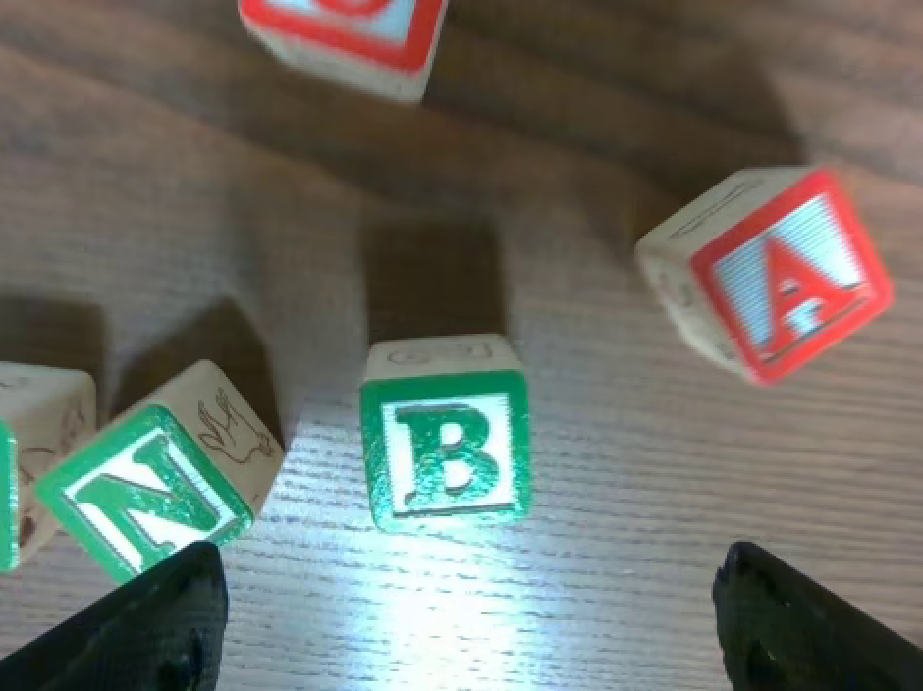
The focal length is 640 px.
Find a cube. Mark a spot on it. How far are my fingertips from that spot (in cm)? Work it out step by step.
Where the fingertips would meet: at (459, 580), depth ~ 9.5 cm
Cube: at (162, 487), depth ~ 11.4 cm
Forward = object depth - fingertip depth = 11.4 - 9.5 = 1.9 cm
Right of the fingertips ~ -5.3 cm
Down from the fingertips ~ -1.0 cm
Straight-line distance = sqrt(forward**2 + right**2 + down**2) = sqrt(1.9**2 + (-5.3)**2 + (-1.0)**2) = 5.7 cm
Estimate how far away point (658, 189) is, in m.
0.138
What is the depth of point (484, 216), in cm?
13.6
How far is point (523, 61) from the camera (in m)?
0.130
